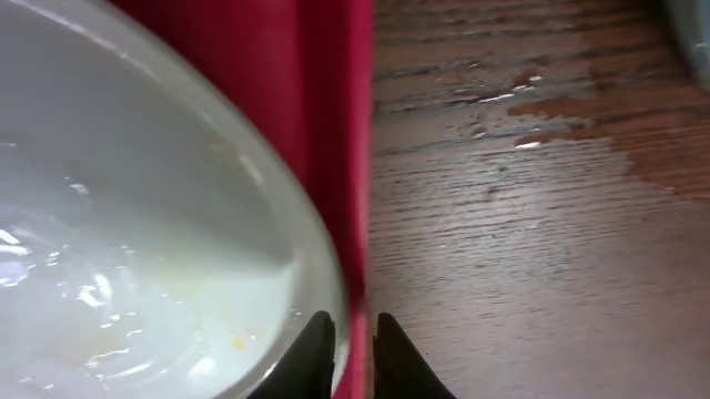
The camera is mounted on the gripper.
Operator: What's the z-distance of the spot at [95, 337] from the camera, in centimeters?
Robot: approximately 11.2 cm
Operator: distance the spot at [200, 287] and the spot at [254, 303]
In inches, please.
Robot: approximately 0.7 in
